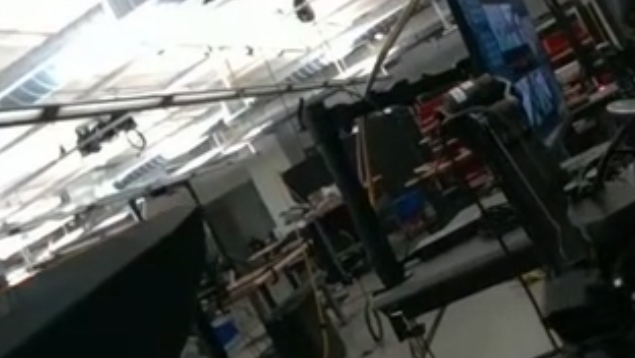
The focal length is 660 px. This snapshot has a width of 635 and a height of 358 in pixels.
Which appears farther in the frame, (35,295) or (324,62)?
(324,62)

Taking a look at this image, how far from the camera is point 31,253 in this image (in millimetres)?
5241

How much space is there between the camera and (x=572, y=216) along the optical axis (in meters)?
0.530

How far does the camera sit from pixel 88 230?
529.0cm

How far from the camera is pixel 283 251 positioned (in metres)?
5.070

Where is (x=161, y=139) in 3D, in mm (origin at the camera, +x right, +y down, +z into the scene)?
(-1176, -315, 5215)

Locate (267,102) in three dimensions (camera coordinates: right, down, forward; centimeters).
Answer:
(-37.1, -59.7, 515.1)

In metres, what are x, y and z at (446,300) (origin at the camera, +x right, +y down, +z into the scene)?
(0.245, 0.226, 1.242)

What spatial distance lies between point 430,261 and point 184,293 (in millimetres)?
1286

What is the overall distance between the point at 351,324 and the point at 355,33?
2230mm

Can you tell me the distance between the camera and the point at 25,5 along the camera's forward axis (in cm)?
396.0

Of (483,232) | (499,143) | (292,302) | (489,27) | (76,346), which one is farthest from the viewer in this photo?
(292,302)

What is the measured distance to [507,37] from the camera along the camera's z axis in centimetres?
124.4

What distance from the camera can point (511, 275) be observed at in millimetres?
1159

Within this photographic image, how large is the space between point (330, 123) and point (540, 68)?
1.554 ft

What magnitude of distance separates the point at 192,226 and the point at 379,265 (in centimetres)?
123.9

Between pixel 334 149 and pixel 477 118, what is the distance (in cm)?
66.4

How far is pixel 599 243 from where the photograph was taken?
50.1cm

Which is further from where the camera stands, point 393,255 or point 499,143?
point 393,255

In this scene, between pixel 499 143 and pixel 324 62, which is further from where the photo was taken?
pixel 324 62

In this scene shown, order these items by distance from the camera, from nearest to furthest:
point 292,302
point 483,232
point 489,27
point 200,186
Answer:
point 489,27
point 483,232
point 292,302
point 200,186

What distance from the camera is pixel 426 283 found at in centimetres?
124.0

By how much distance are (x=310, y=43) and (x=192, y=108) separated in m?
1.037
